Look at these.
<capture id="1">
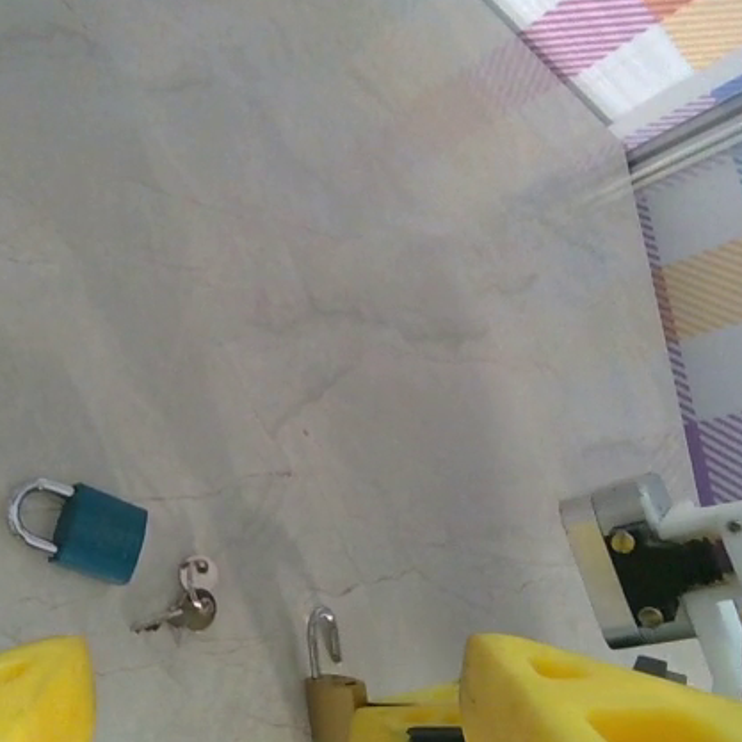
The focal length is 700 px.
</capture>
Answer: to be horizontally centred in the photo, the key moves right.
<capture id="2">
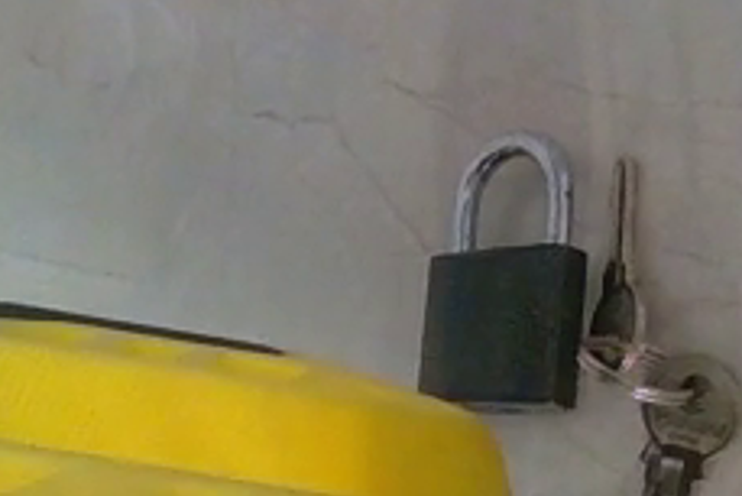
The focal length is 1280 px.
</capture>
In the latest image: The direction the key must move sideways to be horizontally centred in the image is left.
